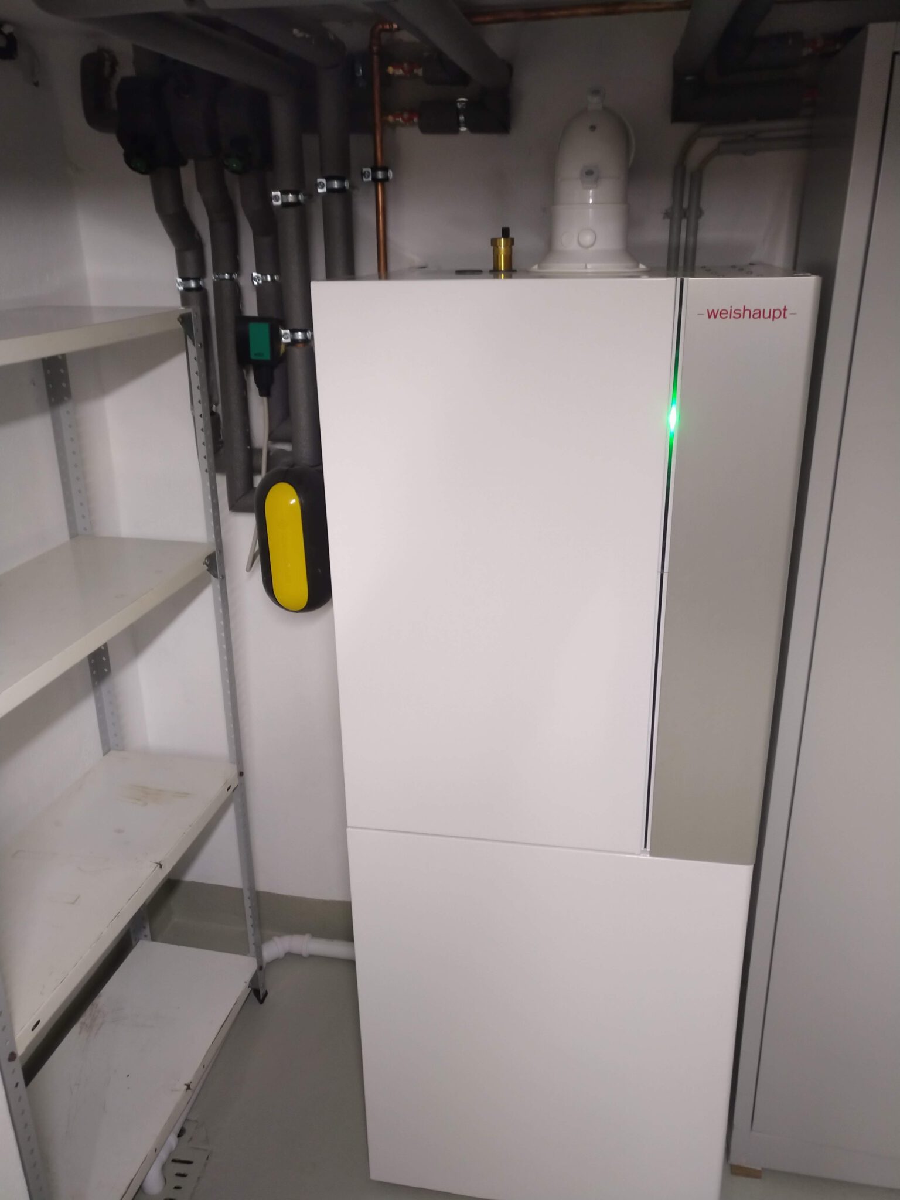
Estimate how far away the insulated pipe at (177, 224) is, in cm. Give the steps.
Endpoints: (161, 169), (196, 280)
True size: about 21.6 cm
Size in the image = sqrt((196 - 161)^2 + (280 - 169)^2) = 116 px
Focal length: about 800 px
Depth = focal length * true size / size in the image = 800 * 21.6 / 116 = 149.0 cm
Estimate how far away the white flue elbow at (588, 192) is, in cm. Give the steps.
Endpoints: (596, 88), (595, 274)
True size: about 27.1 cm
Size in the image = sqrt((596 - 595)^2 + (274 - 88)^2) = 186 px
Depth = focal length * true size / size in the image = 800 * 27.1 / 186 = 116.6 cm
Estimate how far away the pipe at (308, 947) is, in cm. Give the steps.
Endpoints: (262, 950), (354, 946)
True size: about 22.1 cm
Size in the image = sqrt((354 - 262)^2 + (950 - 946)^2) = 92 px
Depth = focal length * true size / size in the image = 800 * 22.1 / 92 = 192.2 cm
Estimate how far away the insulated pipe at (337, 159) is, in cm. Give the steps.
Endpoints: (330, 66), (341, 280)
True size: about 38.1 cm
Size in the image = sqrt((341 - 330)^2 + (280 - 66)^2) = 214 px
Depth = focal length * true size / size in the image = 800 * 38.1 / 214 = 142.4 cm
